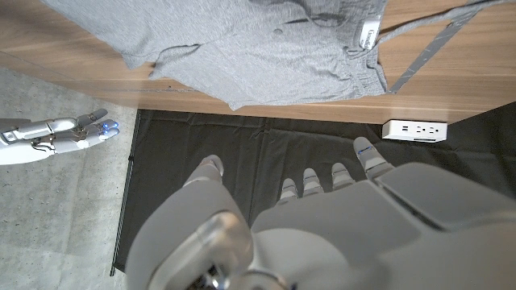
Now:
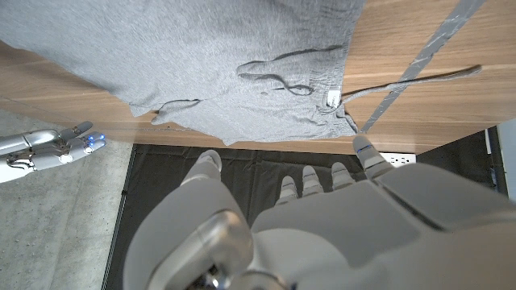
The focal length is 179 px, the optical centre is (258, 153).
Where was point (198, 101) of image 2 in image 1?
[198, 46]
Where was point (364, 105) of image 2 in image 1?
[404, 49]
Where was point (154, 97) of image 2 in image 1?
[147, 42]
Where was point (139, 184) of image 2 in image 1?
[145, 150]
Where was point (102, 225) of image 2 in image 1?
[112, 189]
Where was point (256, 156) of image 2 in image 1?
[265, 124]
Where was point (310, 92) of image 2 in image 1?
[339, 23]
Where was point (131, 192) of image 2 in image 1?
[137, 158]
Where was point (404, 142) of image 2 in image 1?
[438, 107]
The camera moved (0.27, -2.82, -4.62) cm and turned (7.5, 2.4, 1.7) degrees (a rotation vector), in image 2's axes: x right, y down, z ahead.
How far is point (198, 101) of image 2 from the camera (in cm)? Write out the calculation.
Match in image 1: (198, 46)
Lens distortion: small, but non-square pixels can throw off triangulation
Depth: about 38.0 cm
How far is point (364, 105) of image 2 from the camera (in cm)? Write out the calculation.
Match in image 1: (404, 49)
Lens distortion: small, but non-square pixels can throw off triangulation
Depth: about 33.8 cm
